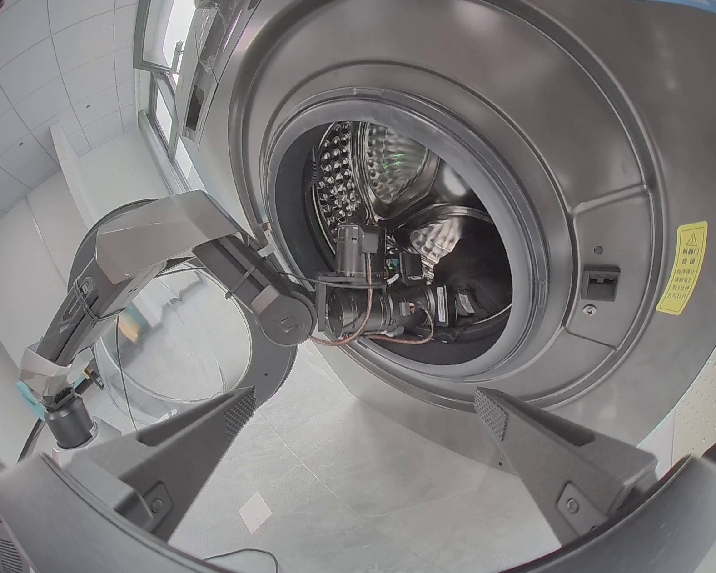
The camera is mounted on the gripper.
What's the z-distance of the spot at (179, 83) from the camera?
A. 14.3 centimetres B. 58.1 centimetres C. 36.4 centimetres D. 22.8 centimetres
D. 22.8 centimetres
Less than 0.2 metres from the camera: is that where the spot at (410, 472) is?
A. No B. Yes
A. No
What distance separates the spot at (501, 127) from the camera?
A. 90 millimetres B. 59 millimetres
A. 90 millimetres
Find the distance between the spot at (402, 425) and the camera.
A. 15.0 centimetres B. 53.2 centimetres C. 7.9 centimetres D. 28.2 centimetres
B. 53.2 centimetres
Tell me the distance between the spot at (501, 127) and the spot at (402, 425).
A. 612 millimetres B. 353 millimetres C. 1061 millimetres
A. 612 millimetres
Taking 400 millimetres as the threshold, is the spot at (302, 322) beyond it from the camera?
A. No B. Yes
A. No
